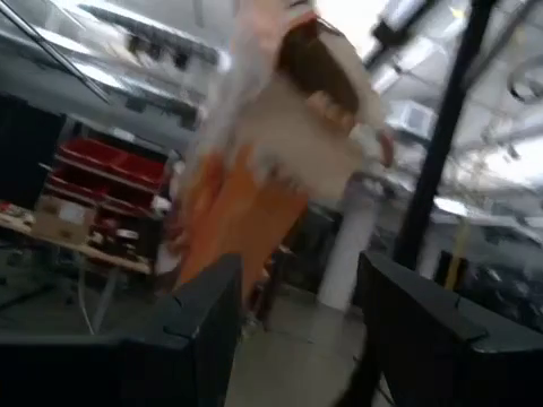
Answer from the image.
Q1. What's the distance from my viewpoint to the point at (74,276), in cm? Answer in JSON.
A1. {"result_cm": 371.5}

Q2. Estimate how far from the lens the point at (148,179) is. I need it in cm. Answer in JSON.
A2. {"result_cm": 443.6}

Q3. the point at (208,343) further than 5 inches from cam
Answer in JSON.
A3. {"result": false}

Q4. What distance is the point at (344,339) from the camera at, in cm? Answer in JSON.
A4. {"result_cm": 512.5}

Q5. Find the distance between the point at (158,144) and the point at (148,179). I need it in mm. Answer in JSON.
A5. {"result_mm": 652}

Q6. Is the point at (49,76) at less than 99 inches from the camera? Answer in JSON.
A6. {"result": false}

